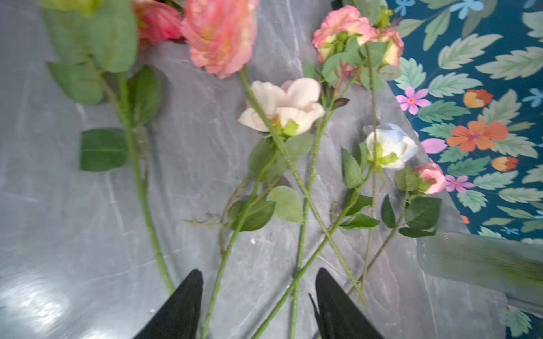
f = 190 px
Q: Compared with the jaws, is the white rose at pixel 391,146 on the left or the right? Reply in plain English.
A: Right, no doubt.
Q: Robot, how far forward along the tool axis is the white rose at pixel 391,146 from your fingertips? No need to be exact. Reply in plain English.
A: 0.20 m forward.
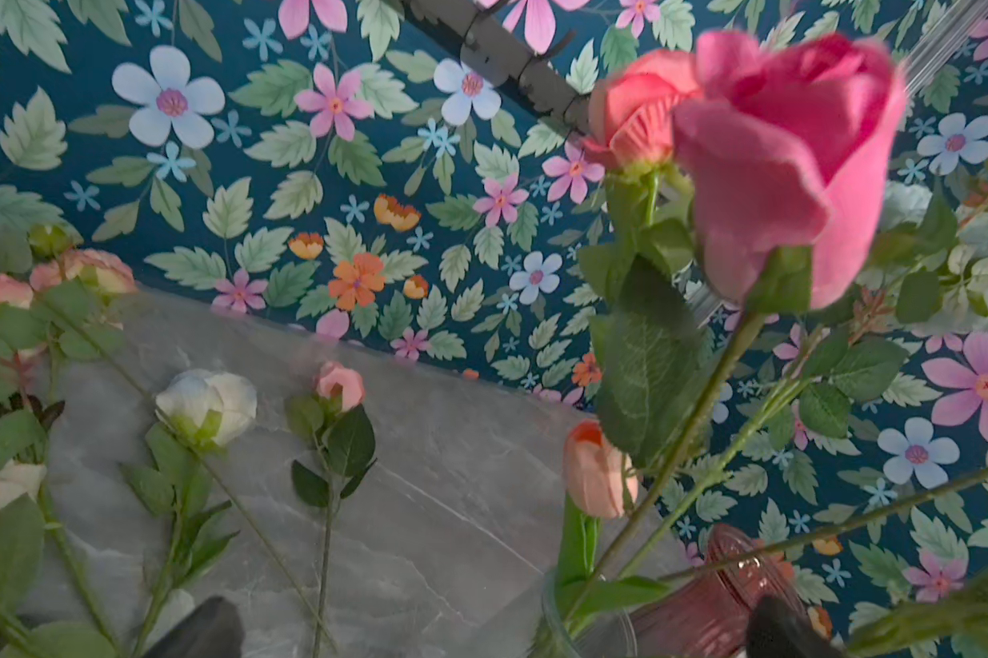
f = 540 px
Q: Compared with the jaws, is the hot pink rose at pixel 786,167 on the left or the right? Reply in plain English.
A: Right, no doubt.
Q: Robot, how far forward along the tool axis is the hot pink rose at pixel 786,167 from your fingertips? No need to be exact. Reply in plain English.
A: 0.05 m forward.
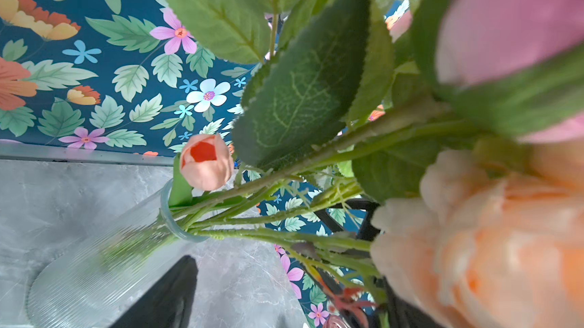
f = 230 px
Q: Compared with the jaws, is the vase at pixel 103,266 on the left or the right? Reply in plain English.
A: Left, no doubt.
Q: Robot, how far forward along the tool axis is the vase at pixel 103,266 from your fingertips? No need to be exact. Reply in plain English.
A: 0.09 m forward.
